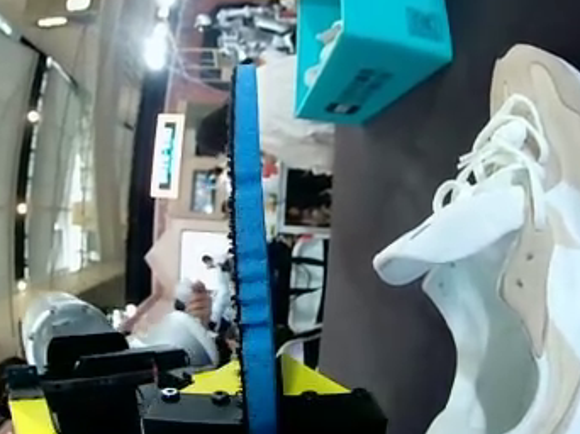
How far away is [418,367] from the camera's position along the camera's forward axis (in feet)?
1.379

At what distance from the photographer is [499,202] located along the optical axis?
15.7 cm

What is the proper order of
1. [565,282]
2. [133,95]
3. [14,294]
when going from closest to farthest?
[565,282] < [14,294] < [133,95]

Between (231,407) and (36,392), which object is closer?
(231,407)

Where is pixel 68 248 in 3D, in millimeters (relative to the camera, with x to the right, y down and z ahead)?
(-4391, 609, 6119)

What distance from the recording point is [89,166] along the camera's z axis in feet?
20.655

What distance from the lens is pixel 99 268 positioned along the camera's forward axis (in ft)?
21.873

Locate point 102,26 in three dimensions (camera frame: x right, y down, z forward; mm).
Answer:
(-3490, -3679, 5412)

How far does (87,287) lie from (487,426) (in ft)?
25.176

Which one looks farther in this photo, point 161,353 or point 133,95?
point 133,95

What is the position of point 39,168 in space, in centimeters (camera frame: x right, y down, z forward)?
(-463.2, -93.8, 543.3)

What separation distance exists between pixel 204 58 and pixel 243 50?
82.11 inches

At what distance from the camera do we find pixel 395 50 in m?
0.371

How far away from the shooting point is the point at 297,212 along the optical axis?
2836 millimetres

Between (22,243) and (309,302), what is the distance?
6068 mm

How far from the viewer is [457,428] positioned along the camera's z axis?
0.173 m

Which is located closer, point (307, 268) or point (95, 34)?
point (307, 268)

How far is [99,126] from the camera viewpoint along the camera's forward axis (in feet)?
20.395

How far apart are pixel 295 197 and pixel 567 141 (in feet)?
8.740

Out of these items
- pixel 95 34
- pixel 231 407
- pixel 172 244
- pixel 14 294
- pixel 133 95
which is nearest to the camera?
pixel 231 407

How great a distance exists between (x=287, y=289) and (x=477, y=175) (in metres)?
1.302

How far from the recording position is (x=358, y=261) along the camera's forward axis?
0.699 metres

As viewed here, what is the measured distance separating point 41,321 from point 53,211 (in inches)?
274.66
